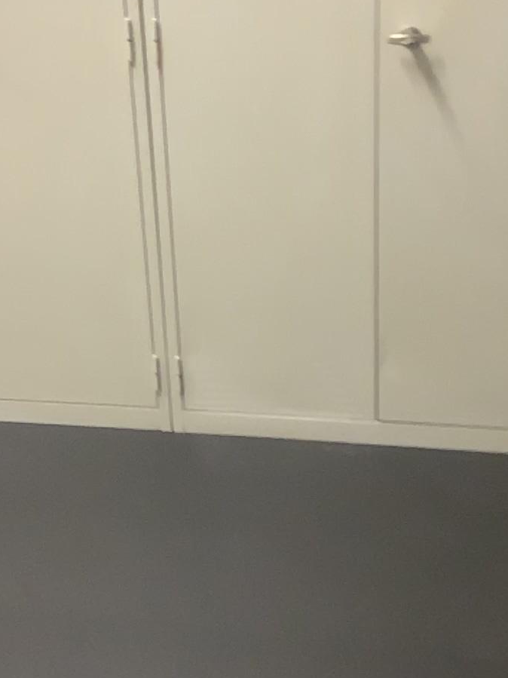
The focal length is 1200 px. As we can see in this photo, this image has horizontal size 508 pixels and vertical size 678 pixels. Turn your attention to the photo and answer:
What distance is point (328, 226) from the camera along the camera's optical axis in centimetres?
265

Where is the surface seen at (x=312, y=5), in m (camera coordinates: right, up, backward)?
(0.12, 0.69, -2.46)

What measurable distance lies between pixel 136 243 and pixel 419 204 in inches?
25.8

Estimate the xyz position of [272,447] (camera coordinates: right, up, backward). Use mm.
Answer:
(43, -255, -2851)

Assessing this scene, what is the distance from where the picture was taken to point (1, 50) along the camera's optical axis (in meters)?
2.62

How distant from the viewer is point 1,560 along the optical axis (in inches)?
96.1

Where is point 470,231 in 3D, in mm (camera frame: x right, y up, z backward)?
(469, 231, -2594)

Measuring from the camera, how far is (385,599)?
2283mm

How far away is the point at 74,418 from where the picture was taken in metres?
2.99

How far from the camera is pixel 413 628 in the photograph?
2206 millimetres

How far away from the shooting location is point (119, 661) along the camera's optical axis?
2.15 m

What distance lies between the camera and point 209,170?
8.69ft

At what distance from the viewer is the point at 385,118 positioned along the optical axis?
252 centimetres
